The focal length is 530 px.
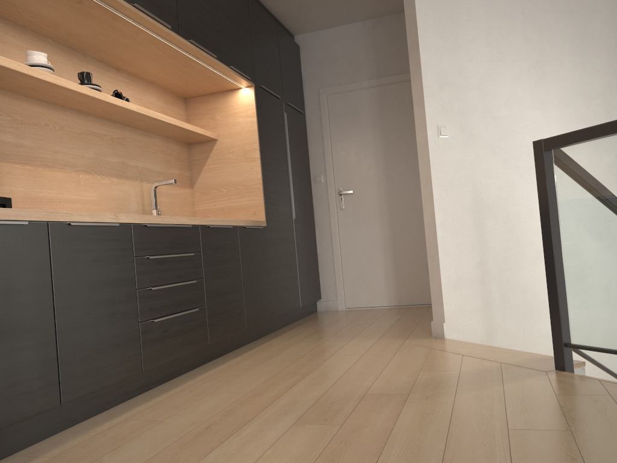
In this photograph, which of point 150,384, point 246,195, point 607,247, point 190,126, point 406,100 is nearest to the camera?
point 607,247

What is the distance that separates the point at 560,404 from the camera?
1.87m

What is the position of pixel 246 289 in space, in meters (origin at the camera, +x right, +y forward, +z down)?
(-0.42, 3.60, 0.39)

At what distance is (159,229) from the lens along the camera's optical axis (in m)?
2.70

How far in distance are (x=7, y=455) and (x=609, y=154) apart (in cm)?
245

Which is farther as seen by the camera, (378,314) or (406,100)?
(406,100)

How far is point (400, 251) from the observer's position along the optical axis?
491 centimetres

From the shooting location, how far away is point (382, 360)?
2.79 m

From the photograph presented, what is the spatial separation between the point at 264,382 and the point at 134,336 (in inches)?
25.3

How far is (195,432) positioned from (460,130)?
244 cm

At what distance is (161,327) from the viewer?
104 inches

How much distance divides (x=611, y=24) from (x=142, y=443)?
14.4 ft

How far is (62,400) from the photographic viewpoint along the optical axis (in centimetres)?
201

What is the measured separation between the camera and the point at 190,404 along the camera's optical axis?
7.45 ft

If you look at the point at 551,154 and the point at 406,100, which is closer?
the point at 551,154

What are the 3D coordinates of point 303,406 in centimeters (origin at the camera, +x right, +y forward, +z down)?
(-2, 211, 69)

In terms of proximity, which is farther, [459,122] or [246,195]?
[246,195]

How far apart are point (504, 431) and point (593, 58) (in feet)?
11.2

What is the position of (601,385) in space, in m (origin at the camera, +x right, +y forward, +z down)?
(1.12, 2.04, 0.59)

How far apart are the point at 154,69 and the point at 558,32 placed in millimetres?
2869

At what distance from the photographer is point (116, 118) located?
3283mm

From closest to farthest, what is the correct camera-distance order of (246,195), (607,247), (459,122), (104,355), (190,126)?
(607,247), (104,355), (459,122), (190,126), (246,195)

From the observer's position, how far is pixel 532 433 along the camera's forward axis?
5.33 ft
